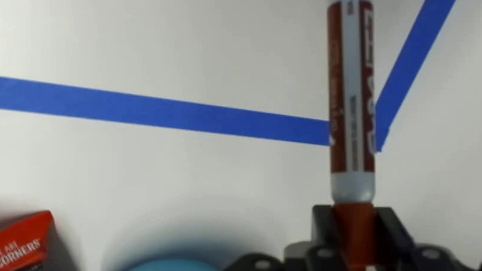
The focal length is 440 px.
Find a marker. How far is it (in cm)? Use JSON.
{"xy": [352, 86], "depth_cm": 15.7}
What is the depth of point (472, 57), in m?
0.340
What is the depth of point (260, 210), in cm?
40.2
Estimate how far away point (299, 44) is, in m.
0.299
